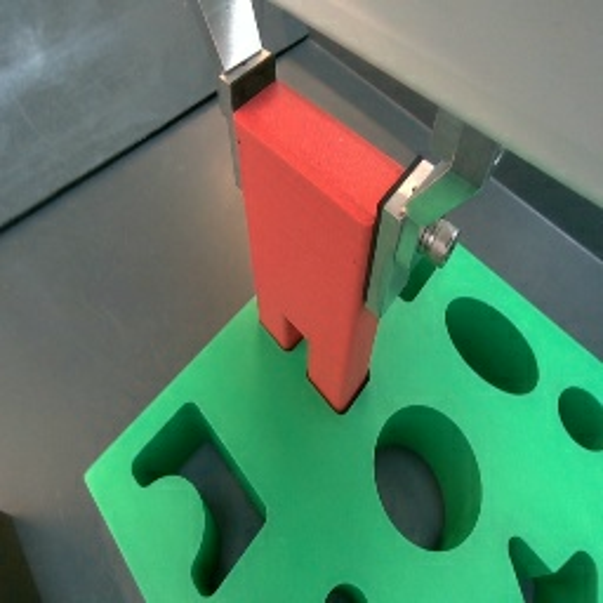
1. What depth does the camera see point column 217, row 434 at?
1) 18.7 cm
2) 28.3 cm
1
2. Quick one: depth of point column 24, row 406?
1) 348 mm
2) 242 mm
2
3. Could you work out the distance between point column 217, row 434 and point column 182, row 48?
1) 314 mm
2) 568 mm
1
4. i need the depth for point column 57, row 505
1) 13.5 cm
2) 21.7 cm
2
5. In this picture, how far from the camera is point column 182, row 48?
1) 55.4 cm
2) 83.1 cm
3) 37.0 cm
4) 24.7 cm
3
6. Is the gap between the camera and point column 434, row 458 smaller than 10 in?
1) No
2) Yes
2
